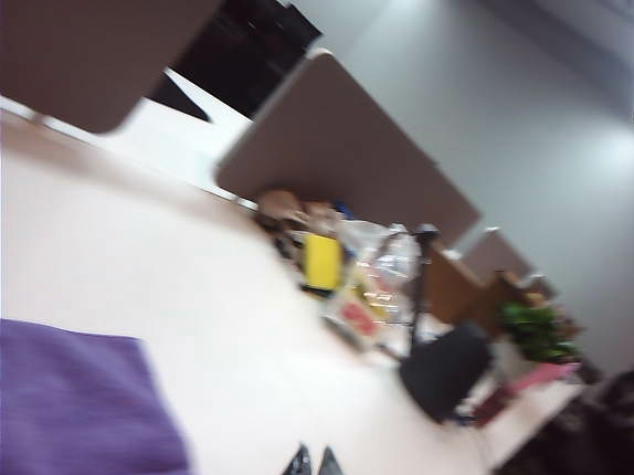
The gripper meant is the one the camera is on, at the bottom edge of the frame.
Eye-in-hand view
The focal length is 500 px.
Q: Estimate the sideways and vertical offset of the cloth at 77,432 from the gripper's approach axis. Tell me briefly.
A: Shift 20.3 cm to the left and 20.9 cm down.
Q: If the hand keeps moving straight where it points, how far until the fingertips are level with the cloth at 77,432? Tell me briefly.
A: The cloth at 77,432: 20.0 cm.
